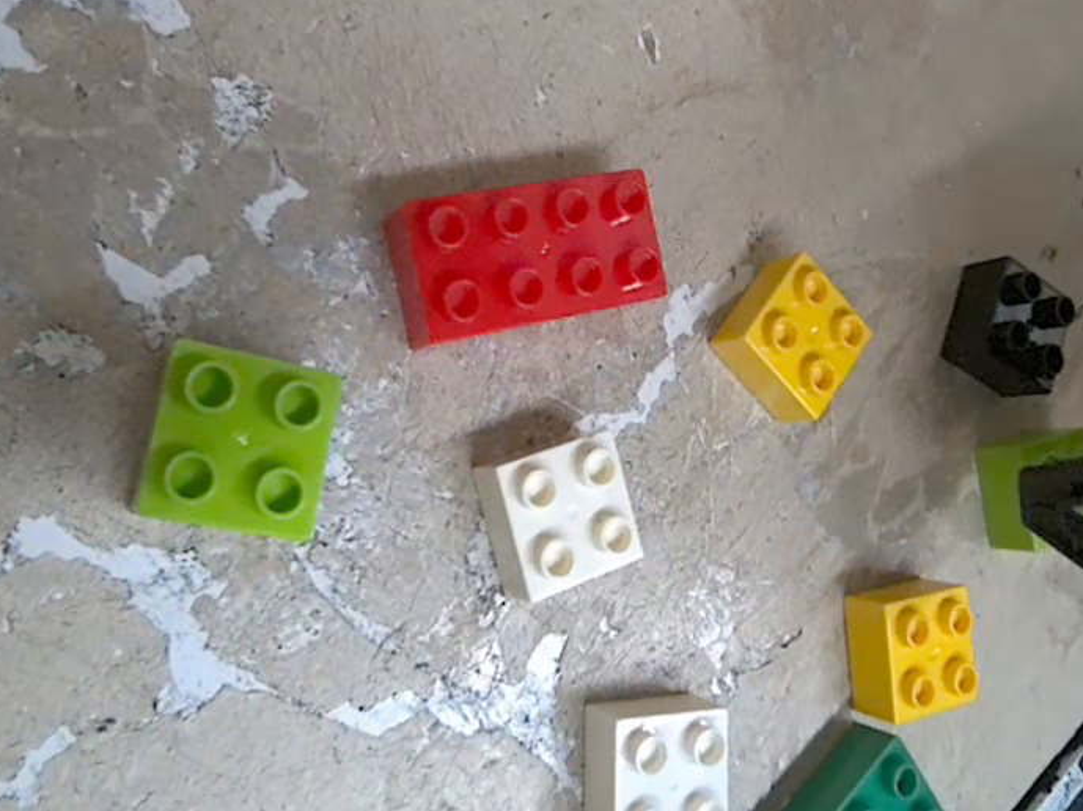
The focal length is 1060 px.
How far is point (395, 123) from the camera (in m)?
0.26
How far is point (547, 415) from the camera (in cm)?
27.5
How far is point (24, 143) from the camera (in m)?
0.22
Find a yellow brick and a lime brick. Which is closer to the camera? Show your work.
Yellow brick: pixel (792, 335), depth ≈ 28.8 cm
Lime brick: pixel (247, 414), depth ≈ 20.3 cm
Depths: 20.3 < 28.8
Answer: lime brick
